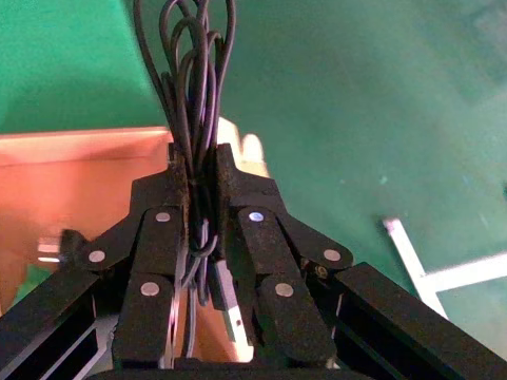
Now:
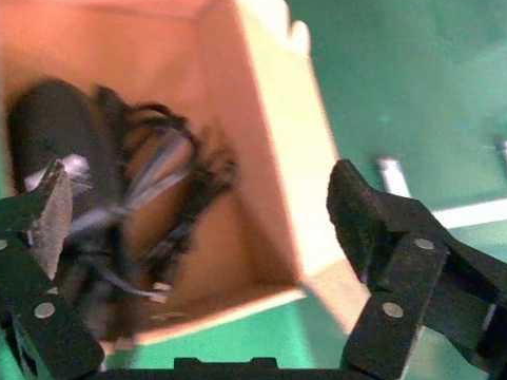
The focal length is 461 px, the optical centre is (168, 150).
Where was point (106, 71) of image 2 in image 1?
[80, 212]
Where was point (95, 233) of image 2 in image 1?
hidden
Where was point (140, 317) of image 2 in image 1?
out of view
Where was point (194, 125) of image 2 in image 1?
hidden
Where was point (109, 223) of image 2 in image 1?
hidden
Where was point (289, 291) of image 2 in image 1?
hidden
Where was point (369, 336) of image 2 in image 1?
on the gripper
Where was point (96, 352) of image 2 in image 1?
on the gripper
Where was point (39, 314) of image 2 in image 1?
on the gripper
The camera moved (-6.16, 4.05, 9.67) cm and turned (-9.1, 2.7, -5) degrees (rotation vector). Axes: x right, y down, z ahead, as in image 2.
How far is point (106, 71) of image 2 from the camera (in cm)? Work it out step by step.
Match in image 1: (80, 212)
Lens distortion: small
With the camera's turn undone = (80, 212) rotated by (9.1, -2.7, 5) degrees = (56, 130)
Shift in y = 130 - 71 = 59 px
Pixels from centre = 130 - 150 = -20 px
Depth = (focal length · move down - pixels from centre · move ahead) / shift = (461 · 4.05 - (-20) · 9.67) / 59 = (1867.05 - (-193.4)) / 59 = 2060.45 / 59 = 34.9 cm
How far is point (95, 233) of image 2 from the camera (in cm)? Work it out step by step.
Match in image 1: hidden, so can't triangulate
Estimated depth ≈ 27.8 cm
